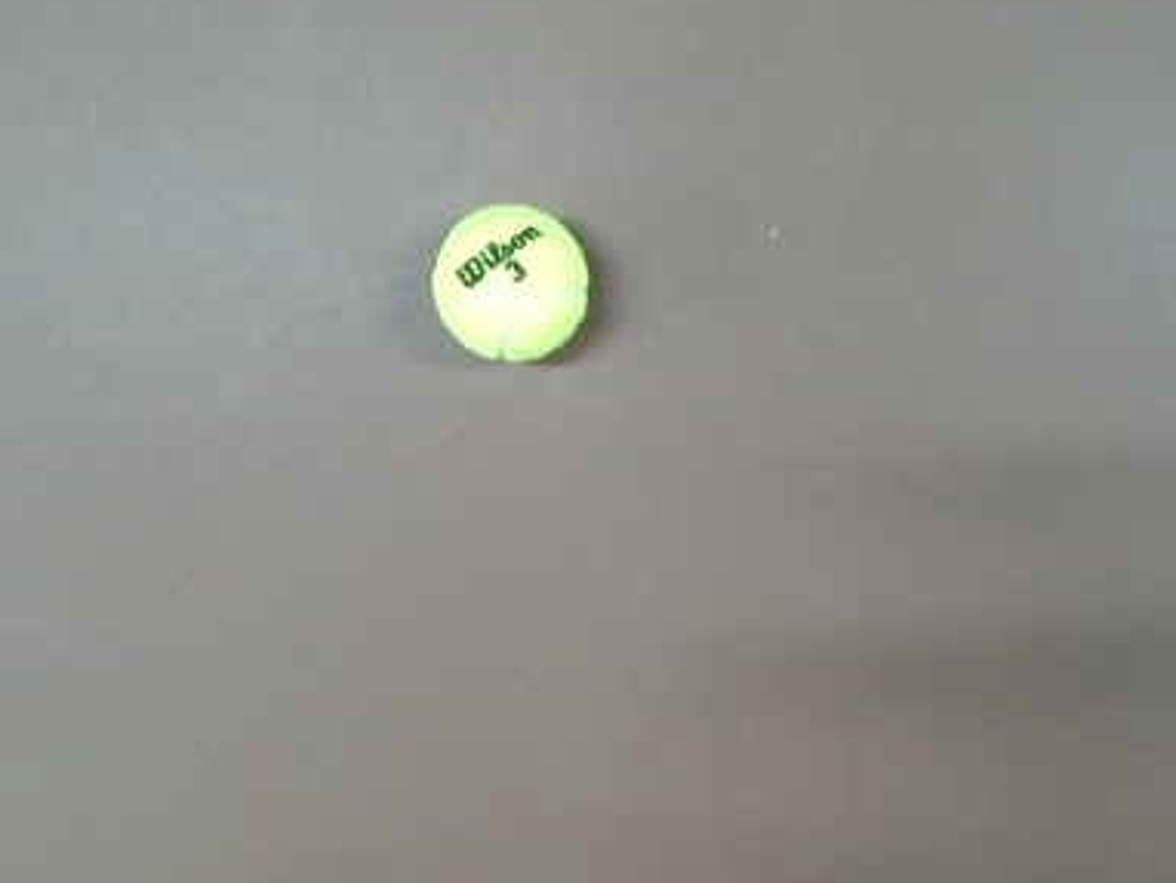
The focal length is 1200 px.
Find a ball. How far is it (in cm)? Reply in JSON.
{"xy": [509, 275], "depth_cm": 50.4}
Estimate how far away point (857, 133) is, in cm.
54.9
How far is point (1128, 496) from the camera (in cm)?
58.0
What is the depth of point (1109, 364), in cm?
56.7
